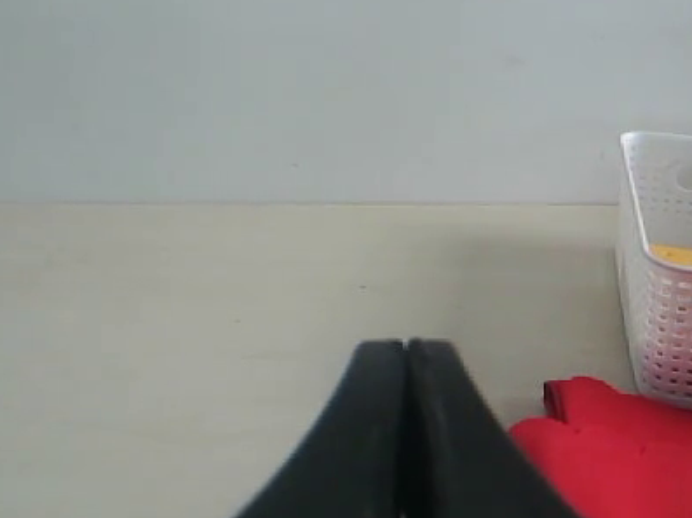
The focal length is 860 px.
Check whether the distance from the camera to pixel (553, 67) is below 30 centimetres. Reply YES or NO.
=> NO
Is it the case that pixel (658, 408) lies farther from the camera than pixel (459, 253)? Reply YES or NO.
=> NO
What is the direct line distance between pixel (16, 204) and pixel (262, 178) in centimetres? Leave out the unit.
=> 20.9
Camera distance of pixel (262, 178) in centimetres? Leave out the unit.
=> 73.3
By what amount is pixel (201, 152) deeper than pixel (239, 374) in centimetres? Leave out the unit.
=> 18.7
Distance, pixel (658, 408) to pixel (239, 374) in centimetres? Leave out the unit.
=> 24.4
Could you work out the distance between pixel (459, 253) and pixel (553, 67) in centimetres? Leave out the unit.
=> 16.8
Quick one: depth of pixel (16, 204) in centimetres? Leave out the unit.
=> 75.2
